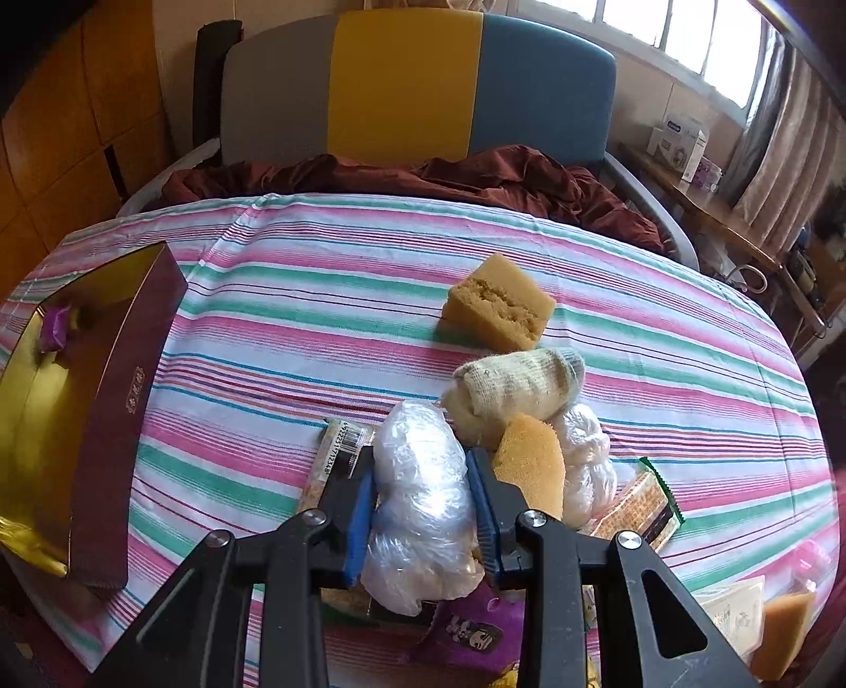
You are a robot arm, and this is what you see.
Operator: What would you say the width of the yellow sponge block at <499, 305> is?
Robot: 6.5 cm
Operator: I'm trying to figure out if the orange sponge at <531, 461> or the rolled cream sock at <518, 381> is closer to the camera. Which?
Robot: The orange sponge
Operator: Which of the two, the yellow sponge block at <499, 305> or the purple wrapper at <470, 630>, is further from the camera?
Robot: The yellow sponge block
